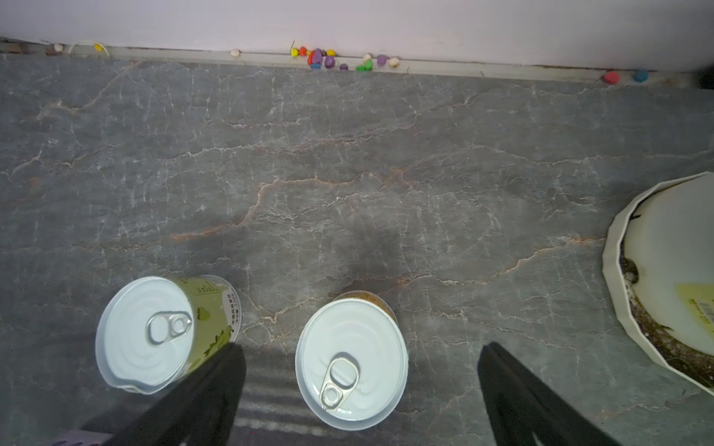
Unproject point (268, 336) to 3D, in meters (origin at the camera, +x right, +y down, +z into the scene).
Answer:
(-0.083, 0.102, 0.230)

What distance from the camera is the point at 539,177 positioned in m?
0.24

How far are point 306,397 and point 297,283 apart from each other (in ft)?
0.30

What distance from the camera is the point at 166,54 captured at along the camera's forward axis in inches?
11.72

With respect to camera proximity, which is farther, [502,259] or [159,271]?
[159,271]

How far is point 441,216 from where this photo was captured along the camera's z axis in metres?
0.24

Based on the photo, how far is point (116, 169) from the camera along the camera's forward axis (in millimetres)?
276

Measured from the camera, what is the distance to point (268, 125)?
0.889 feet

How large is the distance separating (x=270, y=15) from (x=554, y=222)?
321mm

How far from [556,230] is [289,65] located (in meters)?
0.31

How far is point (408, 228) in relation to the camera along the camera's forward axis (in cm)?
23.8

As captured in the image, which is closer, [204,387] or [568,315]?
[204,387]

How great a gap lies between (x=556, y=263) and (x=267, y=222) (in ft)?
0.89

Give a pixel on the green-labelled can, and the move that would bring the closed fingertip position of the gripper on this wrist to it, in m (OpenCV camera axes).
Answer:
[149,331], offset (-0.150, 0.026, 0.083)

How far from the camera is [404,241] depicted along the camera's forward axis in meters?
0.24

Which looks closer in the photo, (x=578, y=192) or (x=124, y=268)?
(x=578, y=192)

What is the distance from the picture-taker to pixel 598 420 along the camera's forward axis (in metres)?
0.20

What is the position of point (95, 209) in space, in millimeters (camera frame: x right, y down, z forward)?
(-284, -8, 268)
